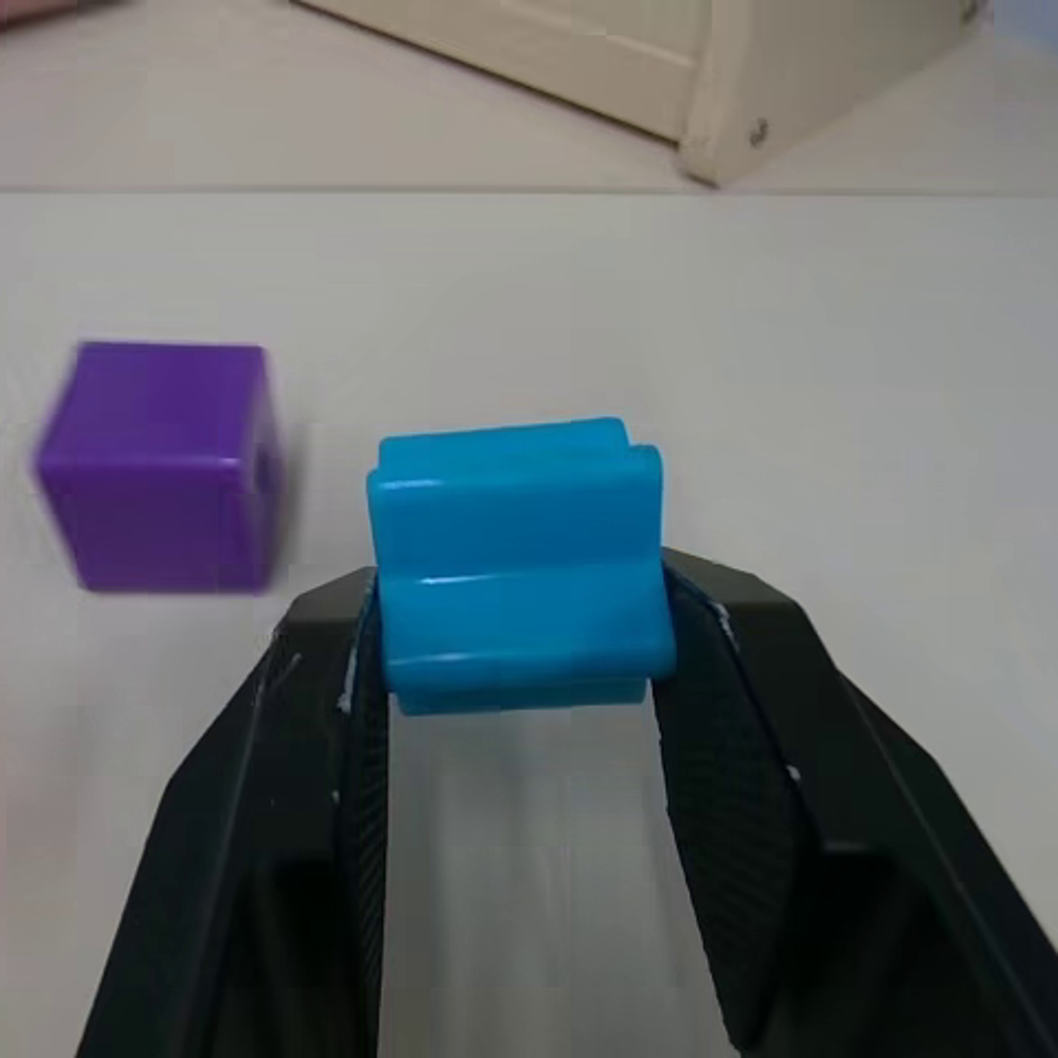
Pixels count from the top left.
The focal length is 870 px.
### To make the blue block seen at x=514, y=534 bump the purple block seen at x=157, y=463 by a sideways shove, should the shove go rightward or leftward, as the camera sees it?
Leftward

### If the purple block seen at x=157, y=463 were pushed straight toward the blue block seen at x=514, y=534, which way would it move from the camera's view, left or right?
Right

